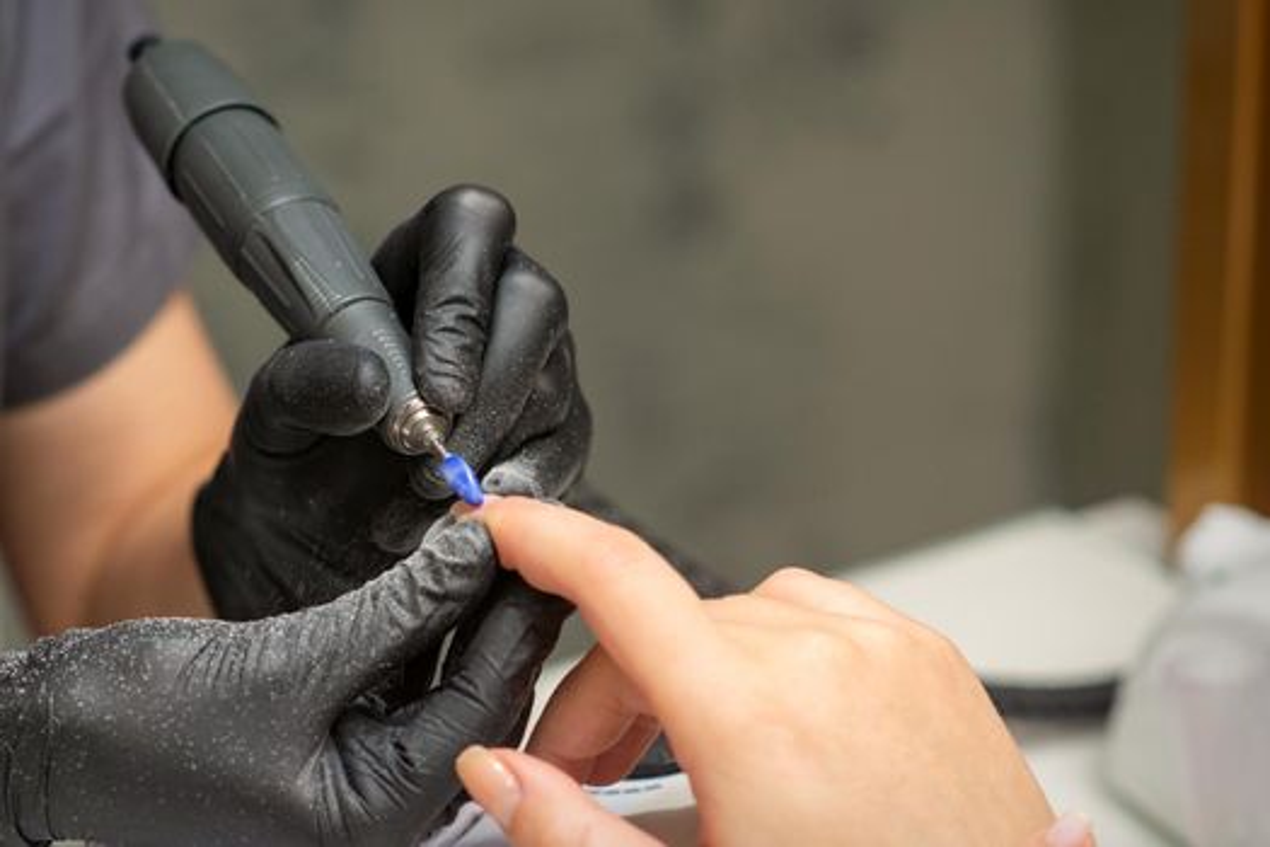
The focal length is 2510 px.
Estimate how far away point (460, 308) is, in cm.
64.6
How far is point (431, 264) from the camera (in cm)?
65.8
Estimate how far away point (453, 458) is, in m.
0.622
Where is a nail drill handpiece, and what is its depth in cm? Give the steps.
Pixel: (269, 219)
Edge pixels: (139, 44), (477, 490)
Apparent size = sqrt((477 - 139)^2 + (490 - 44)^2) = 560 px
Real size: about 14.7 cm
Distance = focal length * real size / apparent size = 2510 * 14.7 / 560 = 65.9 cm
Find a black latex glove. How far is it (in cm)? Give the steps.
Pixel: (335, 395)
Edge pixels: (214, 598), (547, 274)
Apparent size = sqrt((547 - 214)^2 + (598 - 274)^2) = 465 px
Real size: about 12.3 cm
Distance = focal length * real size / apparent size = 2510 * 12.3 / 465 = 66.4 cm
